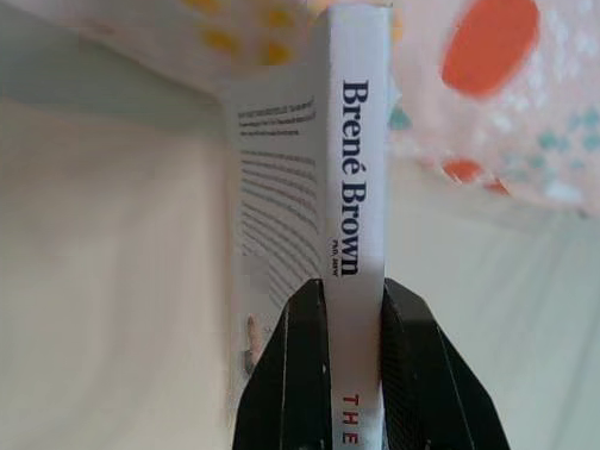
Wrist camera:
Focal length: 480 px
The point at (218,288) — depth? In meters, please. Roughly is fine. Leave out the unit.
0.23
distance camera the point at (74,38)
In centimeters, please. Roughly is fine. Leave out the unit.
18
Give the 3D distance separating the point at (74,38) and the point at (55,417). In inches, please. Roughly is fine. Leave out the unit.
6
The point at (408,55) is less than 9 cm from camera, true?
No.
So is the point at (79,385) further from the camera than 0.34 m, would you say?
No.
